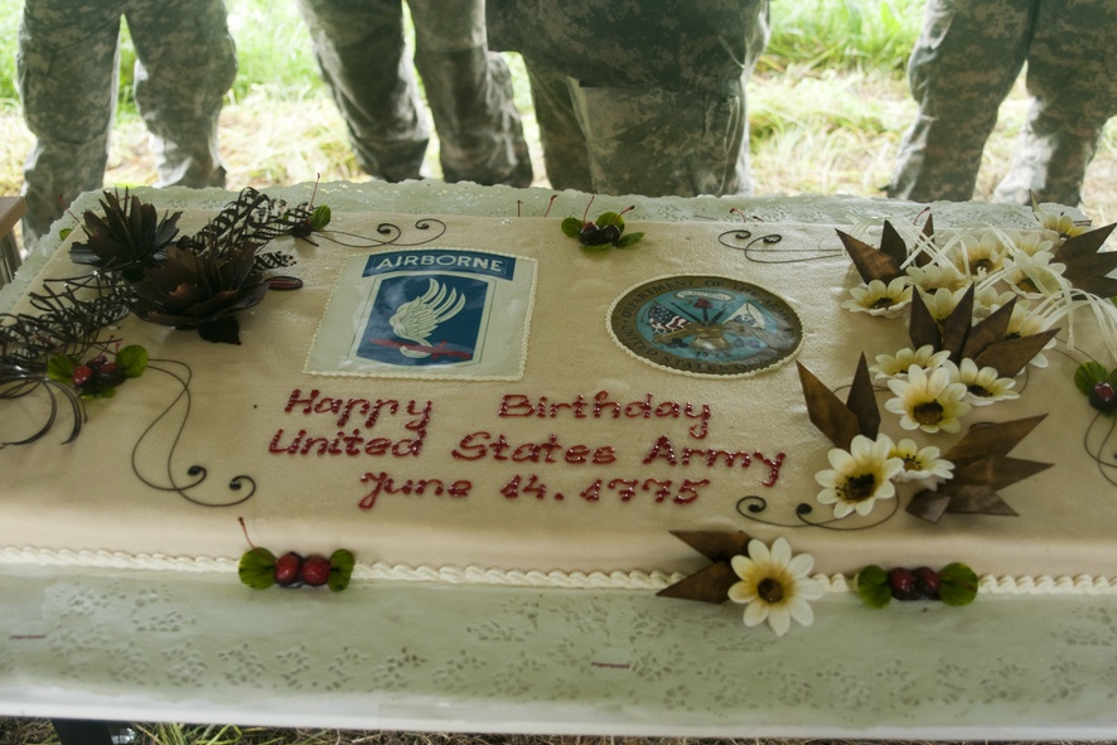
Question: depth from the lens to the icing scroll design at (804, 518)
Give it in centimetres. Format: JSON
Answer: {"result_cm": 104.5}

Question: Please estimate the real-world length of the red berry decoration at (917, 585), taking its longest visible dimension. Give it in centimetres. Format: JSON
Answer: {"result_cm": 7.9}

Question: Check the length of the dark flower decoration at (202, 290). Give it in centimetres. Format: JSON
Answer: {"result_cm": 10.2}

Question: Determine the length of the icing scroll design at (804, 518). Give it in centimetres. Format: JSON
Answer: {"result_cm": 10.5}

